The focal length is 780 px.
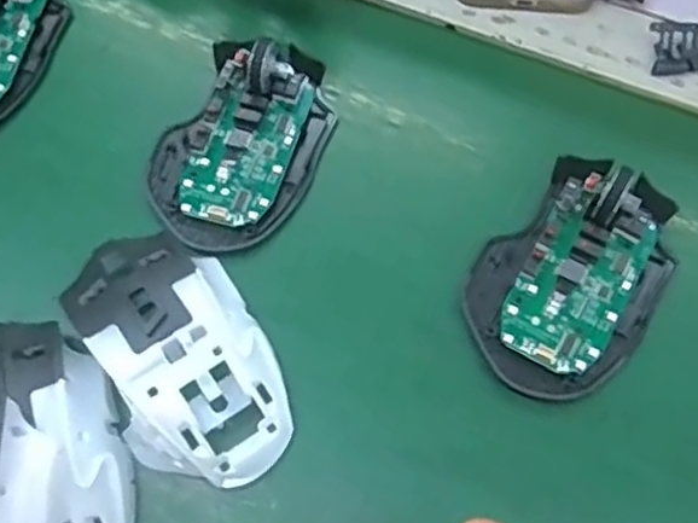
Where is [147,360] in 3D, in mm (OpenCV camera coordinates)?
(-77, 38, 296)

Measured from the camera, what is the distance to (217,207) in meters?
0.356

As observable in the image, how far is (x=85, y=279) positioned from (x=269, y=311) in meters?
0.079

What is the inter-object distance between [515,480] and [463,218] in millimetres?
119

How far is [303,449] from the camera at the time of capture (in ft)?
1.032

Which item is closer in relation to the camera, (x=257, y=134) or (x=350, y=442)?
(x=350, y=442)

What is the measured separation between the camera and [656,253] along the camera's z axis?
35.0cm

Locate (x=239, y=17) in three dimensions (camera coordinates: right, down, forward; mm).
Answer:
(-64, -142, 455)

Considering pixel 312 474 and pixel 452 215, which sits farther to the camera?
pixel 452 215

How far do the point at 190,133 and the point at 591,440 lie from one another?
229 millimetres

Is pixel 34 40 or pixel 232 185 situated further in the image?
pixel 34 40

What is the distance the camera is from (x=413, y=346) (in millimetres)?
333

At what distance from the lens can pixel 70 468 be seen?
10.93 inches

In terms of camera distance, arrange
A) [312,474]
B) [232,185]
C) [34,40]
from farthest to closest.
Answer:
1. [34,40]
2. [232,185]
3. [312,474]

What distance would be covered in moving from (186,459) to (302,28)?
0.857 feet

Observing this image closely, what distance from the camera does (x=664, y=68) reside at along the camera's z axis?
399 mm

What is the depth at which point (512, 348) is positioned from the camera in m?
0.325

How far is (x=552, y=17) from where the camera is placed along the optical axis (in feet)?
1.367

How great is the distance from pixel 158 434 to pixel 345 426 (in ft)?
0.247

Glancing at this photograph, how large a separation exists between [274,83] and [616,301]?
18.9 cm

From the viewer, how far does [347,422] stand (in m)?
0.320

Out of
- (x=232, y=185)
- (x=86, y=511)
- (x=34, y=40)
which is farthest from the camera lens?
(x=34, y=40)

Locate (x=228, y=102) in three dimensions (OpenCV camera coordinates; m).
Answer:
(-0.058, -0.078, 0.379)
